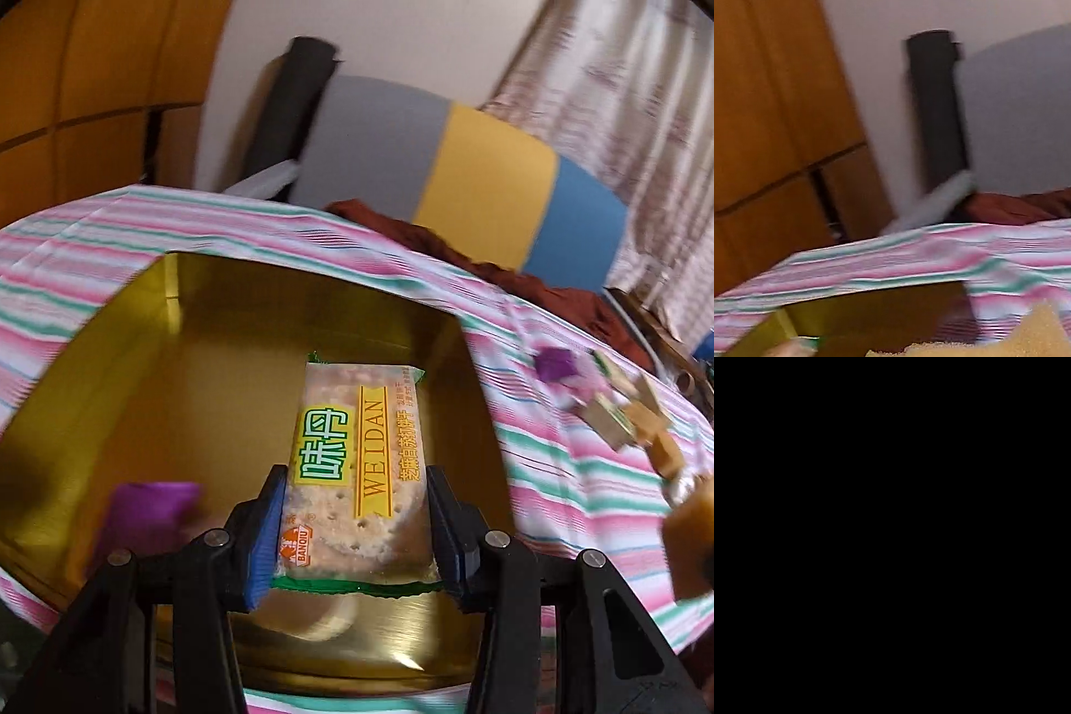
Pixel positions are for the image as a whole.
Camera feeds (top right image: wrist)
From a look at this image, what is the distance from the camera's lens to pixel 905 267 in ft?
1.928

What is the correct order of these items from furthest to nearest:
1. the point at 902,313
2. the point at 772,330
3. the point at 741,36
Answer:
the point at 741,36, the point at 772,330, the point at 902,313

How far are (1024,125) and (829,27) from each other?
0.922 metres

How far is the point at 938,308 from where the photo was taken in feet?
1.244

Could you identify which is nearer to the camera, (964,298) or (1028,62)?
(964,298)

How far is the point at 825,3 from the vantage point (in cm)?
159.5

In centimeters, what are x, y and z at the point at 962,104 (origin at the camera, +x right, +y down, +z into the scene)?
(19.2, -21.9, 119.1)

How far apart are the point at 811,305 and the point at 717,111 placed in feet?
2.734

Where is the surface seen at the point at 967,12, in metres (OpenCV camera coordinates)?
(0.222, -0.575, 1.333)

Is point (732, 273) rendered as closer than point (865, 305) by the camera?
No

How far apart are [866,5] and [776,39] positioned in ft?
1.218

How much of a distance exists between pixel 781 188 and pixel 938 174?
0.483m

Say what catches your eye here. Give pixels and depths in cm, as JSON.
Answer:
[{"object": "tray", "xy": [868, 326], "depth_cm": 43.4}]

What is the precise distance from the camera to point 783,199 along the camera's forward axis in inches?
48.97

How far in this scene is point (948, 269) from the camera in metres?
0.521

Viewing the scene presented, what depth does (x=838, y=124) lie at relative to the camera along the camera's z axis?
1.527 meters

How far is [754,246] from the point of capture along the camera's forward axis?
111.8 centimetres

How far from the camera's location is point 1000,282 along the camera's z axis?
0.426m
